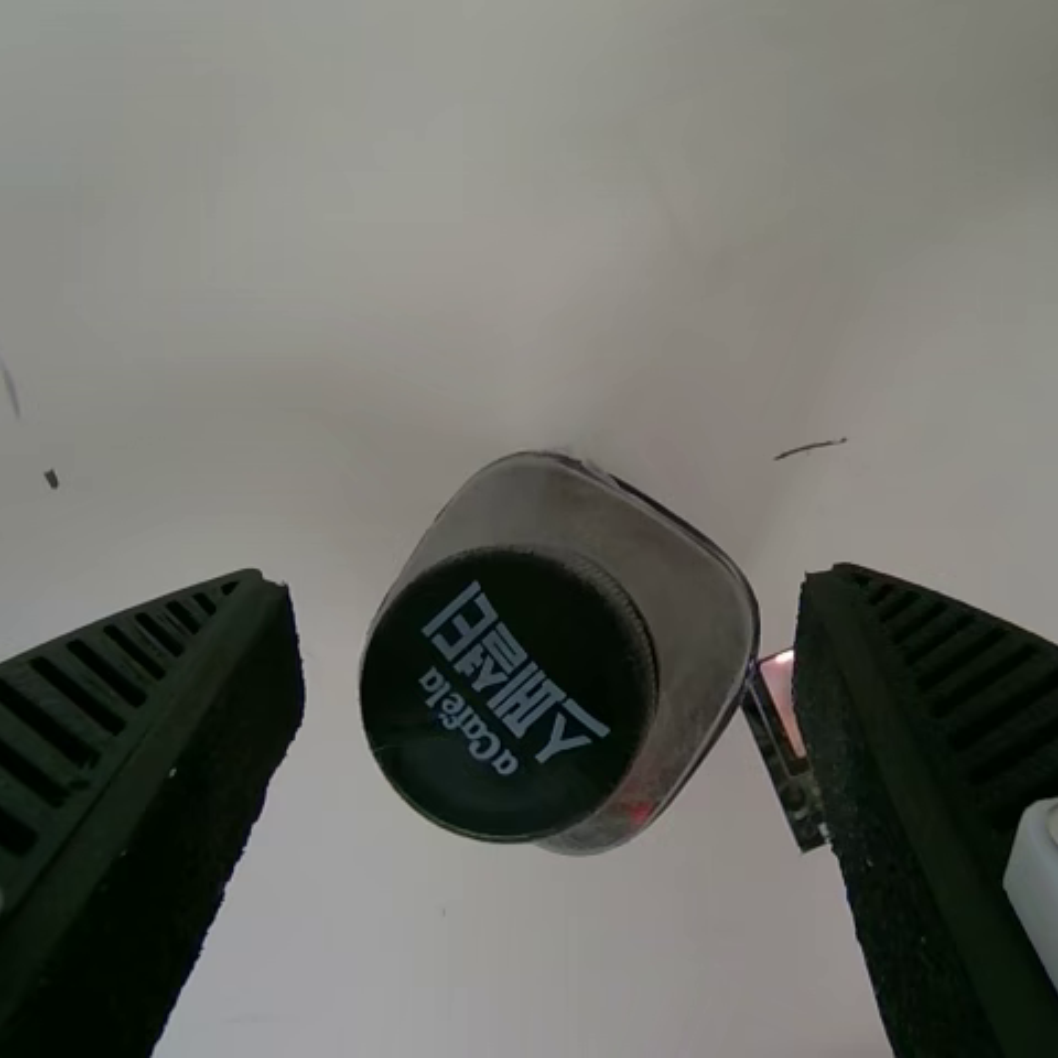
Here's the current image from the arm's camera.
I need the width of the round black cap. Answer in cm.
Approximately 3.8 centimetres.

What is the distance between the camera and the round black cap (cm)?
Somewhere near 11.0 centimetres.

Guess how far the bottle is from the lens. Answer in cm.
Estimated at 11.0 centimetres.

